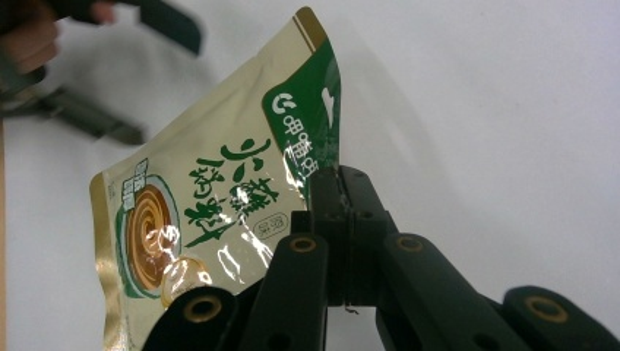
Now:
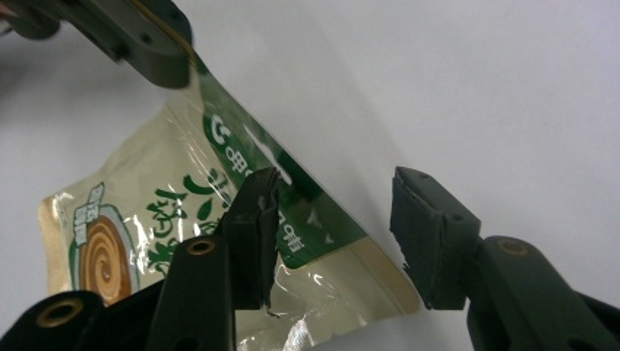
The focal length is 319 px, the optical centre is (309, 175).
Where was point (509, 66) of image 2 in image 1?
[492, 55]
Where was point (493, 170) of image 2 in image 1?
[479, 145]
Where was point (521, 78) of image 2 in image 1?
[502, 65]
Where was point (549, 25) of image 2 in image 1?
[525, 18]
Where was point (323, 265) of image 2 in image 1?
hidden
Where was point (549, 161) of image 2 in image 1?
[527, 136]
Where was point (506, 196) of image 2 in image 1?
[491, 167]
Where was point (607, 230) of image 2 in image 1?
[575, 192]
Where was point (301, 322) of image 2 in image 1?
hidden
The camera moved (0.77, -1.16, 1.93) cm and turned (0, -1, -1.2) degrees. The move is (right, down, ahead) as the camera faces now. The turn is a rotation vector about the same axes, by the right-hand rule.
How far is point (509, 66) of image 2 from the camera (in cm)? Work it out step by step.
Same point in image 1: (492, 55)
Lens distortion: small
Corrected for the turn = (492, 55) rotated by (0, 1, 1.2) degrees = (502, 58)
Shift in y = 58 - 66 = -8 px, too small to triangulate
Depth: about 15.9 cm
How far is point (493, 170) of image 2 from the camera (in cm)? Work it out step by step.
Same point in image 1: (479, 145)
Lens distortion: small
Corrected for the turn = (479, 145) rotated by (0, 1, 1.2) degrees = (487, 148)
Shift in y = 148 - 170 = -22 px
Pixels from centre = 148 - 175 = -27 px
Depth = (focal length * move down - pixels from centre * move ahead) / shift = (319 * (-1.16) - (-27) * 1.93) / (-22) = (-370.04 - (-52.11)) / (-22) = -317.93 / (-22) = 14.5 cm
